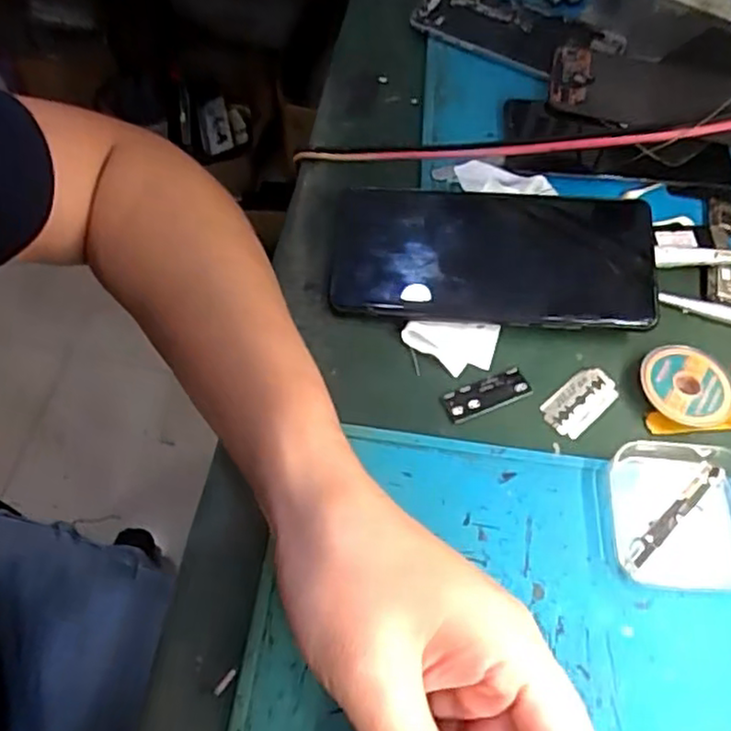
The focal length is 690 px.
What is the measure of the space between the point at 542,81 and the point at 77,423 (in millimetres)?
952

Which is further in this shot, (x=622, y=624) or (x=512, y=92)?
(x=512, y=92)

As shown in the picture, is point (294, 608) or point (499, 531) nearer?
point (294, 608)

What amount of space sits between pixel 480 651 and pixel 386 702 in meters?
0.031

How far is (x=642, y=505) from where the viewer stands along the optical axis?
0.304 m

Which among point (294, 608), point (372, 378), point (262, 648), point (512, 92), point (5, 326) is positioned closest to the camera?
point (294, 608)

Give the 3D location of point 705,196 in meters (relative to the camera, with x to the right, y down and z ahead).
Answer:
(0.201, -0.100, 0.400)

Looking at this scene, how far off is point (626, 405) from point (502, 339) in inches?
2.73

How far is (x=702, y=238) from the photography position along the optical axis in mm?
384

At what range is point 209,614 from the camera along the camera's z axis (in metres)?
0.285

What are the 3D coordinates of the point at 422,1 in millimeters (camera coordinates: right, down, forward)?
(39, -251, 469)

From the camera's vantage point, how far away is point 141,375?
115.1cm

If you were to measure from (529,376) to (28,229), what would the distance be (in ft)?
0.819

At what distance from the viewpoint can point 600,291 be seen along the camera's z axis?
13.60 inches

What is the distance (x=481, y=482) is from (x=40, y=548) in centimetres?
35.0

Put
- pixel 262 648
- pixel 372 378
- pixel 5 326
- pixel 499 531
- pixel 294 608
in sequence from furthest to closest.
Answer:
pixel 5 326 → pixel 372 378 → pixel 499 531 → pixel 262 648 → pixel 294 608

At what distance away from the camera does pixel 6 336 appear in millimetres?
1126

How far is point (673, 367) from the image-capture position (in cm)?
33.5

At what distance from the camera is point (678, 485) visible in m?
0.309

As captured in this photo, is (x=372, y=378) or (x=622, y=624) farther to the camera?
(x=372, y=378)

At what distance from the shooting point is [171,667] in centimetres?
27.3

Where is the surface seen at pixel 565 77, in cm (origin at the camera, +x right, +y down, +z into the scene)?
(12.8, -18.5, 43.5)

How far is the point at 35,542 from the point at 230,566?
28.7 cm
